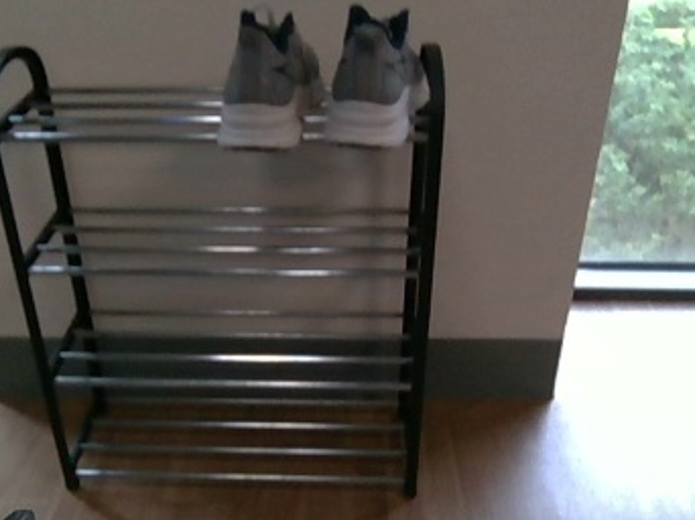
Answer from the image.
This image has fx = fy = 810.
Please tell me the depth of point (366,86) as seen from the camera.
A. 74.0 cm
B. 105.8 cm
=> A.
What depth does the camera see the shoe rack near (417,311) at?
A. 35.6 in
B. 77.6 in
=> A.
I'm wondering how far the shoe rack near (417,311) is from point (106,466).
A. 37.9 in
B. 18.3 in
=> B.
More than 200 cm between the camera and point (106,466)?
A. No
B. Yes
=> A.
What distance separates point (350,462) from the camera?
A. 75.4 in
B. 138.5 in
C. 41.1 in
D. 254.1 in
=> C.
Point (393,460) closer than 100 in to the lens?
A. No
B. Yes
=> B.
